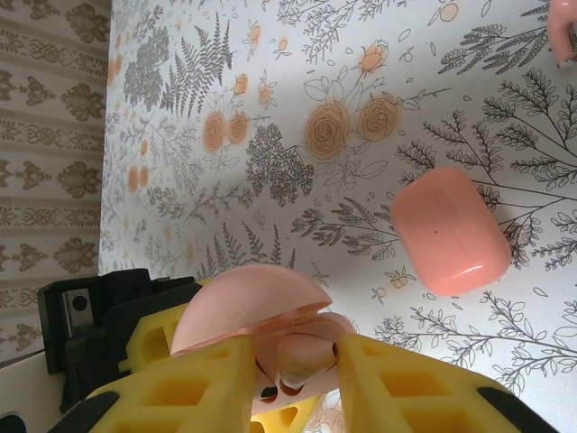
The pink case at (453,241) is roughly 4.2cm across.
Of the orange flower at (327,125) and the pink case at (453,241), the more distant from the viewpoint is the orange flower.
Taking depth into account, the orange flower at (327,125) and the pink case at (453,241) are 12.2cm apart.
